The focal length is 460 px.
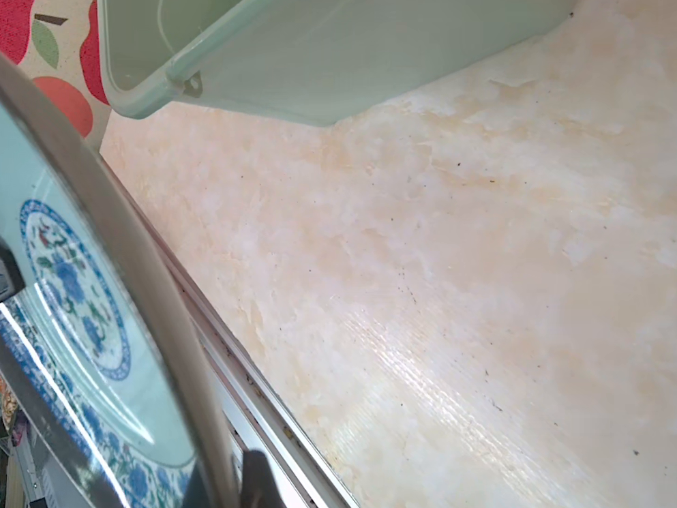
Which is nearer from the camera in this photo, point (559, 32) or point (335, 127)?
point (559, 32)

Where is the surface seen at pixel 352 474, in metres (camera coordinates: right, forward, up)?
(0.006, 0.388, -0.162)

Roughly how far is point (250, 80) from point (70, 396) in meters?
0.180

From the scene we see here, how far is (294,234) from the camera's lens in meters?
0.423

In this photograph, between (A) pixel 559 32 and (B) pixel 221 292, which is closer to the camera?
(A) pixel 559 32

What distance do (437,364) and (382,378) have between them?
4.5 cm

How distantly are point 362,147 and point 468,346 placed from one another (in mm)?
158

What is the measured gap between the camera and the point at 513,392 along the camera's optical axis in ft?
1.061

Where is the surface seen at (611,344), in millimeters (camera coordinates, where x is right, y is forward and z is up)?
(141, 297, -44)

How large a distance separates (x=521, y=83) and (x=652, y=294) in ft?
0.432

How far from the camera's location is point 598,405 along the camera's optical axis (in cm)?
30.1

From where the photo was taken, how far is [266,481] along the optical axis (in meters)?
0.084

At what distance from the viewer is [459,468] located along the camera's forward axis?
34.2cm

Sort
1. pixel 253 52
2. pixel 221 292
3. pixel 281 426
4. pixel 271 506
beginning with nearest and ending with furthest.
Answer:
pixel 271 506 < pixel 253 52 < pixel 281 426 < pixel 221 292

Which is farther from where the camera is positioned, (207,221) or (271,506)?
(207,221)

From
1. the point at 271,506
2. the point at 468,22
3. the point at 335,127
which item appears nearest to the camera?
the point at 271,506

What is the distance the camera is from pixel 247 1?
18.8 centimetres

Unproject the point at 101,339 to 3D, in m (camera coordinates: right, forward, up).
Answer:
(-0.070, 0.125, -0.024)

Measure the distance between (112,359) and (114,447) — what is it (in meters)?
0.040

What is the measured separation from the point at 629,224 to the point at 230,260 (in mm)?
322

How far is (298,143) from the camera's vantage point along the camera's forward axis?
1.379ft

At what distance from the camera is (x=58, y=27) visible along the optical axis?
567 millimetres

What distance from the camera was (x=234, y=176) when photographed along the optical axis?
0.471 meters
